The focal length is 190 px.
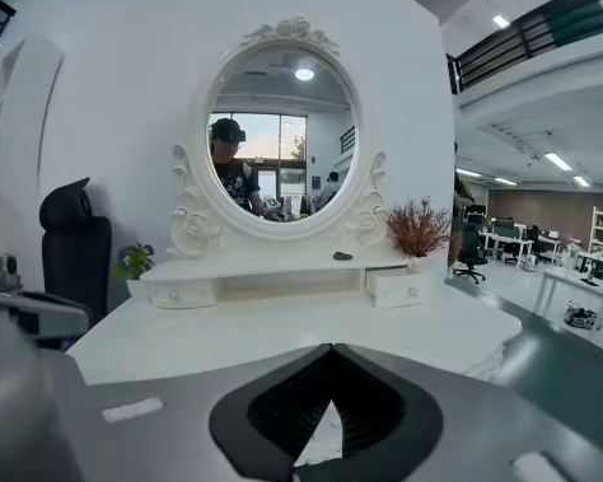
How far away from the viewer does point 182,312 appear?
0.424 meters

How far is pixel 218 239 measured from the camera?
1.760ft

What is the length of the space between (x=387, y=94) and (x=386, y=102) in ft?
0.108

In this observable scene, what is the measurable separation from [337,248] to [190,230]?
43.0 cm

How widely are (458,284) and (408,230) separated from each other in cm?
304.0

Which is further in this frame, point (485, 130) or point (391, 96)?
point (485, 130)

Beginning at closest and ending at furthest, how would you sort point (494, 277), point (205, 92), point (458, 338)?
1. point (458, 338)
2. point (205, 92)
3. point (494, 277)

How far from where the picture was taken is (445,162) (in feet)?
1.994

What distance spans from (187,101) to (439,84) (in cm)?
92.3

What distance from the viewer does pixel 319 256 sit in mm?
544

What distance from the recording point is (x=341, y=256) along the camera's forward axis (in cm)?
51.0

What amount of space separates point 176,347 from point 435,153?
95.4 cm

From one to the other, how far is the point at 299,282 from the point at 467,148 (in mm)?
4264

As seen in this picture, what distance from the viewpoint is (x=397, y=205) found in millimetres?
591

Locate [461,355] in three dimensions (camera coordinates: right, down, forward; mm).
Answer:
(257, 191, 219)

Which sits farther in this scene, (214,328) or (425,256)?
(425,256)

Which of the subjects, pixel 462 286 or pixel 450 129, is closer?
pixel 450 129

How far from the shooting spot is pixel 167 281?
0.413 meters

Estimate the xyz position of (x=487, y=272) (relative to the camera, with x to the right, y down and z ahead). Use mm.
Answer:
(3636, 596, 2696)

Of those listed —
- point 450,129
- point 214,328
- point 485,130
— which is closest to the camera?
point 214,328

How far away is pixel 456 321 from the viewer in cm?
31.0

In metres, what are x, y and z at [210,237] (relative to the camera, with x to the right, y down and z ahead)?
(-0.254, -0.012, 0.531)

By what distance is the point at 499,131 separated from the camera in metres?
1.912
